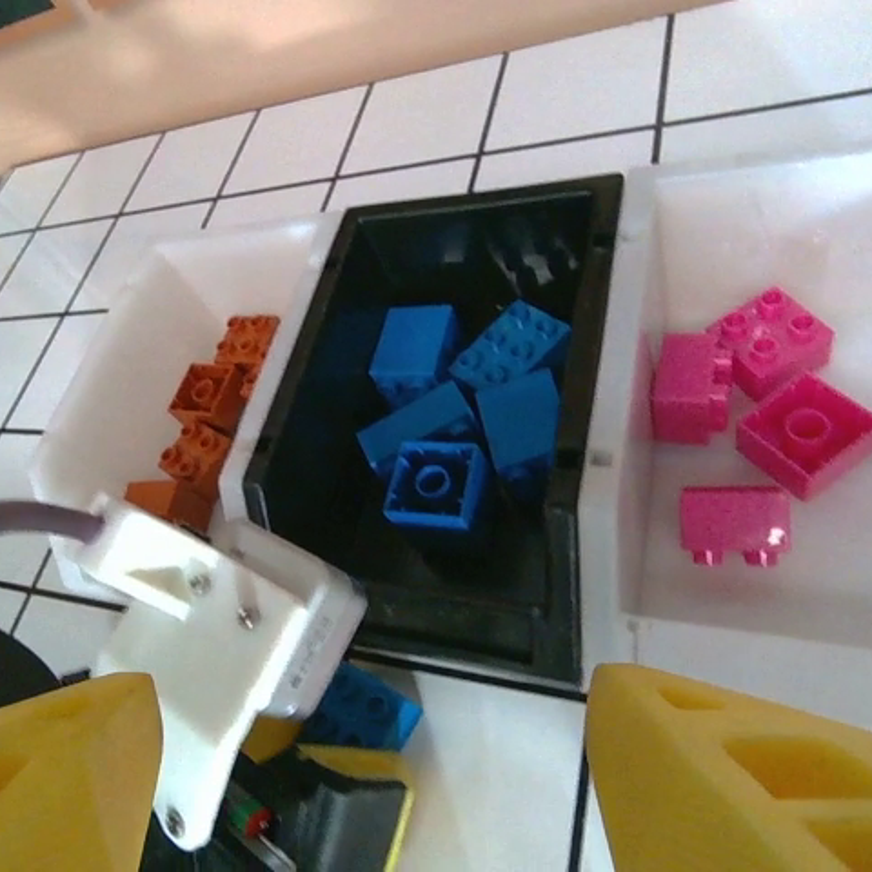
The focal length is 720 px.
Knock the blue lego @ x=525, y=340 into the studded pink lego @ x=809, y=435: which way does the studded pink lego @ x=809, y=435 go on camera, right or left? Return JSON.
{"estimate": "right"}

If the image is rotated 180 degrees, which side of the blue lego @ x=525, y=340 does the studded pink lego @ x=809, y=435 end up on: left or right? Return JSON.
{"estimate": "left"}

